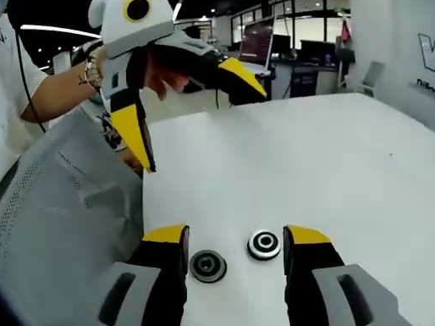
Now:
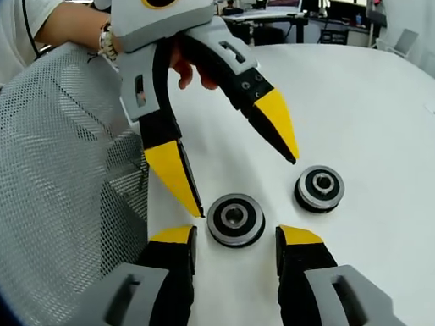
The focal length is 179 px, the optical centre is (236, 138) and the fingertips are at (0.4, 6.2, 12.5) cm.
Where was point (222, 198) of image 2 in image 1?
[198, 253]
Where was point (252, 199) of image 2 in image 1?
[217, 253]
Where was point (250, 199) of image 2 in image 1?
[216, 253]
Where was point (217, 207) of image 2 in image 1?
[195, 258]
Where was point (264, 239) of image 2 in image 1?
[228, 277]
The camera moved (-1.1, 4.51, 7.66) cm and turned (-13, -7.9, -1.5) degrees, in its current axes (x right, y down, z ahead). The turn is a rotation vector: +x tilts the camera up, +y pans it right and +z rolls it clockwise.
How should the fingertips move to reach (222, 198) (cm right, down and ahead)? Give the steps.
In image 1: (198, 253)
Lens distortion: too large to triangulate
Depth by eye: about 13.7 cm
Right of the camera: about -1.2 cm
Down from the camera: about 4.8 cm
From the fingertips = (right, down, depth) - fingertips = (-1.2, 4.8, 13.7) - (0.4, 6.2, 12.5) = (-1.6, -1.4, 1.2) cm
Would the fingertips close on that exact spot? maybe
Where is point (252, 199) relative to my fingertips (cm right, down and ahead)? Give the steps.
In image 1: (217, 253)
Lens distortion: too large to triangulate
Depth by eye: about 13.3 cm
Right of the camera: about 1.2 cm
Down from the camera: about 4.7 cm
From the fingertips = (right, down, depth) - fingertips = (1.2, 4.7, 13.3) - (0.4, 6.2, 12.5) = (0.8, -1.5, 0.8) cm
Would the fingertips close on that exact spot? maybe
